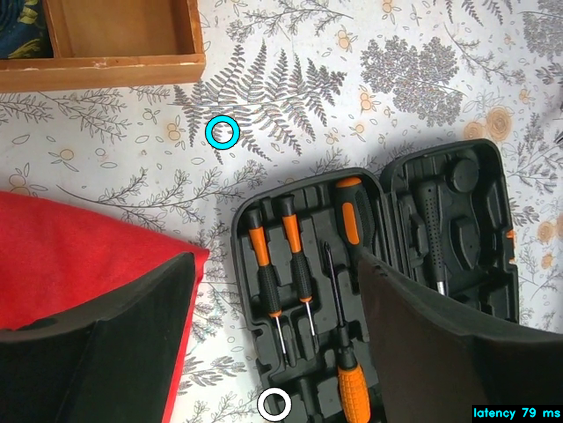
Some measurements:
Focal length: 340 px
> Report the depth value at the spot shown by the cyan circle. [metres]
0.284
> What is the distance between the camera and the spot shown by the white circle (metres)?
0.291
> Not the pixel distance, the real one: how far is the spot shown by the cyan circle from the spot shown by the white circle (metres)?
0.235
